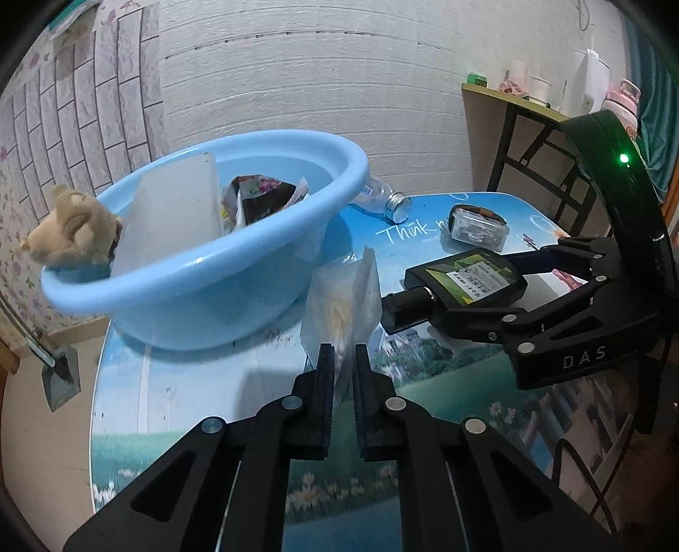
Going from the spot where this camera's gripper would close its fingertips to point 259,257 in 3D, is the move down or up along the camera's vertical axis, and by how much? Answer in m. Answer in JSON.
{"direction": "up", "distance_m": 0.044}

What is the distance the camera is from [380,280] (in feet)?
0.679

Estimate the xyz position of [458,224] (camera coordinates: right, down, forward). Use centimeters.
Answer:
(10.3, -5.3, 21.1)

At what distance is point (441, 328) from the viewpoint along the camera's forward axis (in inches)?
6.09

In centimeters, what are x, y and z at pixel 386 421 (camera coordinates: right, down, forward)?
(1.4, 4.3, 7.3)

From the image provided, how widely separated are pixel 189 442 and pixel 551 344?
13.2 cm

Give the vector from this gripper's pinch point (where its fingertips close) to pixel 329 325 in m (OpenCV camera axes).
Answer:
(-0.006, -0.013, 0.006)

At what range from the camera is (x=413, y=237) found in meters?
0.252

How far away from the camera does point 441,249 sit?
23.9cm

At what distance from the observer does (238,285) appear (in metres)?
0.112

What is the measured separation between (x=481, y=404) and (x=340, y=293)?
10.8 centimetres

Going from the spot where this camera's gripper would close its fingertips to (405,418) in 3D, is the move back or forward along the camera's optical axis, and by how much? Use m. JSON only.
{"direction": "back", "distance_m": 0.062}

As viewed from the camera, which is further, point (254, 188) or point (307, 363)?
point (307, 363)

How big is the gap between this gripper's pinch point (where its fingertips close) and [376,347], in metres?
0.038

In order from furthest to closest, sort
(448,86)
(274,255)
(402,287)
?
(448,86)
(402,287)
(274,255)

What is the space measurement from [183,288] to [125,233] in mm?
69

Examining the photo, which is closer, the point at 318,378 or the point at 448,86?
the point at 318,378

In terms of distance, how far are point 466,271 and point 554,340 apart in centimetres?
10.5

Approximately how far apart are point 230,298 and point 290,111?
63.2cm

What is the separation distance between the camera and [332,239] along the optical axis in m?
0.248

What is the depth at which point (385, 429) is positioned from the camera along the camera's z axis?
0.229 feet

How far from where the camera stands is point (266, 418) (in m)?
0.068

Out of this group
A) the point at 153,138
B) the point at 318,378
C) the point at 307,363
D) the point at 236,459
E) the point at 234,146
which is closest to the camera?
the point at 236,459

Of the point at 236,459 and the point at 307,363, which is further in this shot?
the point at 307,363

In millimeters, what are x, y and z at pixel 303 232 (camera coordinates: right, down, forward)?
(-14, -20, 96)

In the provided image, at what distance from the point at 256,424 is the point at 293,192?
12.5 cm

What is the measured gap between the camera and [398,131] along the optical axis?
26.98 inches
